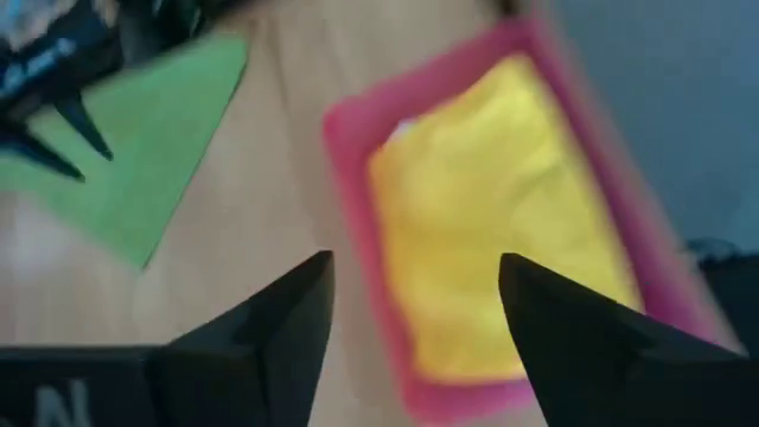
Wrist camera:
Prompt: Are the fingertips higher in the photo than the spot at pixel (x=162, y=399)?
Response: yes

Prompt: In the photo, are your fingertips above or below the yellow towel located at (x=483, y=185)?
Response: below

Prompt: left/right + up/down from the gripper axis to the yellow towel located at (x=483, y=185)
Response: right: 64 millimeters / down: 25 millimeters

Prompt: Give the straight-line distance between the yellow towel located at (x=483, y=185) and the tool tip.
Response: approximately 187 millimeters

